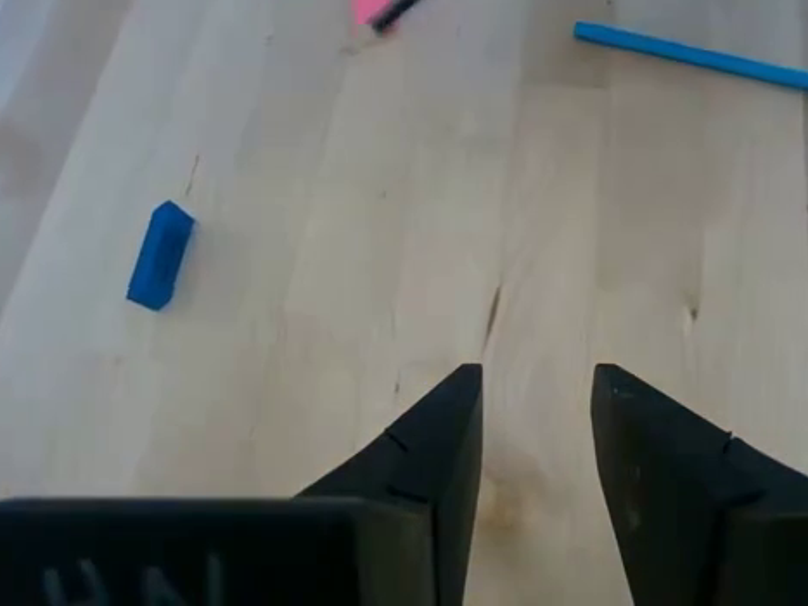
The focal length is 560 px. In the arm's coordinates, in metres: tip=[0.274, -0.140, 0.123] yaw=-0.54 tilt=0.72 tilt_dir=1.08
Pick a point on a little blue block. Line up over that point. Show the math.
Little blue block: at (161, 257)
Where the gripper would land: (526, 462)
Error right in the picture ≈ -0.168 m
Error up in the picture ≈ 0.089 m
Picture right, in the arm's axes = (cos(yaw), sin(yaw)) = (cos(-0.54), sin(-0.54)) = (0.858, -0.514)
Picture up, in the arm's axes = (-sin(yaw), cos(yaw)) = (0.514, 0.858)
Move = error right × picture right + error up × picture up = -0.168 × (0.858, -0.514) + 0.089 × (0.514, 0.858) = (-0.098, 0.163) m
Goal = tip + move = (0.274, -0.140) + (-0.098, 0.163) = (0.176, 0.023) m
Distance to move = √((-0.098)² + 0.163²) = 0.190 m
Lined up to begin with (within 0.02 m)? 0.190 ≥ 0.02, so no
